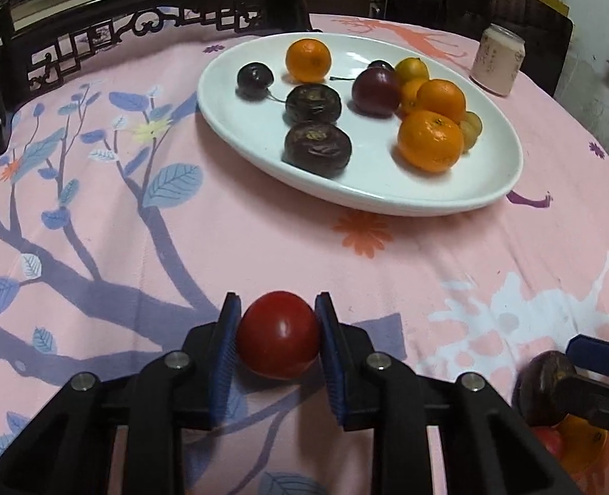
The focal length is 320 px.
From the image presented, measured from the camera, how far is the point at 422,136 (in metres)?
0.18

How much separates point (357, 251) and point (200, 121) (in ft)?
0.47

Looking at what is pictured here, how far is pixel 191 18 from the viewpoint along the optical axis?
10.97 inches

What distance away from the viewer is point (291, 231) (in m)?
0.17

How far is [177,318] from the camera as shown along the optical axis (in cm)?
13.0

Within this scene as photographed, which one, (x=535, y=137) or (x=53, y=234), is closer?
(x=53, y=234)

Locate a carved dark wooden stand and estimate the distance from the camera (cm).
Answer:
(96, 43), 23.3 cm

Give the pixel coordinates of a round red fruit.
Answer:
(279, 342)

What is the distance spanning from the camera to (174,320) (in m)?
0.13

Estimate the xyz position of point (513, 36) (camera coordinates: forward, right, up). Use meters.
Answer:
(0.279, 0.288, 0.266)

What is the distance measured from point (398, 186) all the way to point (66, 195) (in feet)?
0.71

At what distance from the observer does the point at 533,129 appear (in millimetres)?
293

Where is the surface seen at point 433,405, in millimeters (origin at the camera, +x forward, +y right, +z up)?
(72, 35, -42)

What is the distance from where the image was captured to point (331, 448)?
0.359 ft

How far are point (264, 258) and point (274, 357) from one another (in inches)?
2.48

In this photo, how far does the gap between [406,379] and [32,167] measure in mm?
275

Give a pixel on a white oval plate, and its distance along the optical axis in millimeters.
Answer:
(379, 198), 140 millimeters

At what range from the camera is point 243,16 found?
31.2cm

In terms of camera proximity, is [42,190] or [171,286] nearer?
[171,286]
